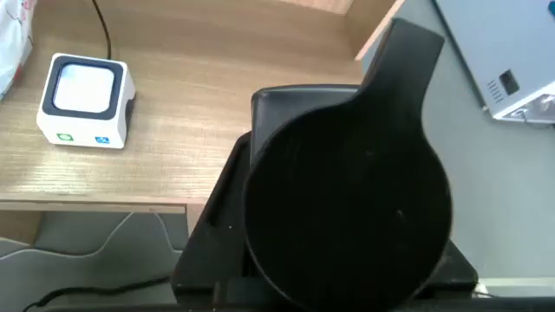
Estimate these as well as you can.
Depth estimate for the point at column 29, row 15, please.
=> 41.4cm
